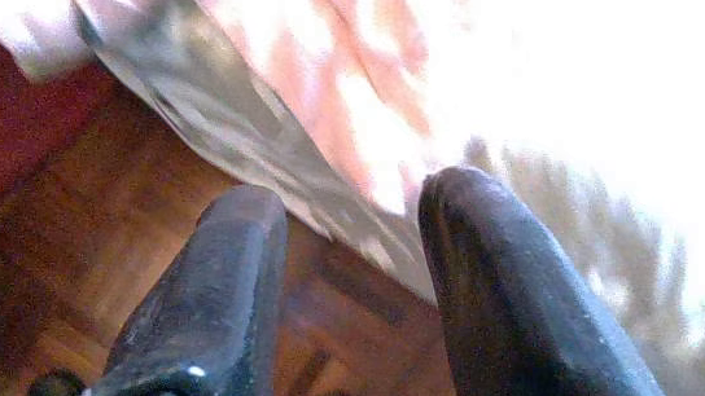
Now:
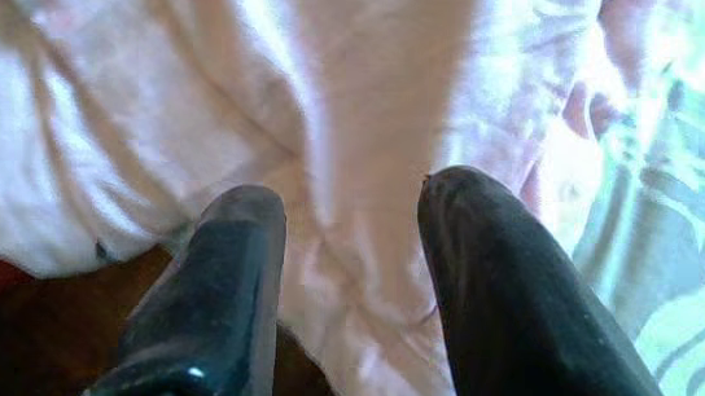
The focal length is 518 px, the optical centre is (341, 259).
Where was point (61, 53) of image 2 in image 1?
out of view
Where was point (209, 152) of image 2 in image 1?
out of view
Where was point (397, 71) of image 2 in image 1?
out of view
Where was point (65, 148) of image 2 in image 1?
out of view
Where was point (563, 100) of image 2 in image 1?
out of view
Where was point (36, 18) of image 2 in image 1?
out of view
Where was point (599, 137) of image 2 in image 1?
out of view
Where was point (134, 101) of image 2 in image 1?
out of view
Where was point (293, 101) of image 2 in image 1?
out of view
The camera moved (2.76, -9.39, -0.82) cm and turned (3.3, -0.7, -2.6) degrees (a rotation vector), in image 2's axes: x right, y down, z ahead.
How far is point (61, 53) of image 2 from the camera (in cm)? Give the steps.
Match in image 1: out of view, so can't triangulate
Depth ≈ 22.1 cm
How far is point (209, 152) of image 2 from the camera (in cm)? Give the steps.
Match in image 1: out of view, so can't triangulate
Depth ≈ 23.1 cm
